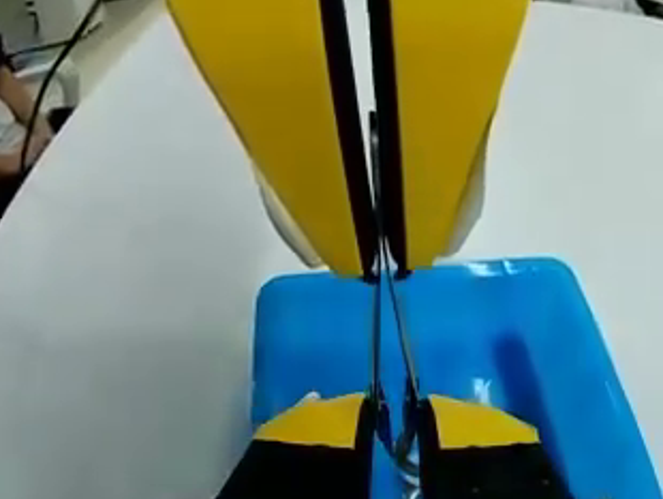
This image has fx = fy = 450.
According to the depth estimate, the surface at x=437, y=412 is 0.095m from the camera.
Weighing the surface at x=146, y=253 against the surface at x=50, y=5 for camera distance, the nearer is the surface at x=146, y=253.
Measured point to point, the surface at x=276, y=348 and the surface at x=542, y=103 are 0.321m apart.
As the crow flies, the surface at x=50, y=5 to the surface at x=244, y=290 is 3.629m.
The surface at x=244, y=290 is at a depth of 0.232m.
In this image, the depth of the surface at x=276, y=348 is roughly 0.162m.
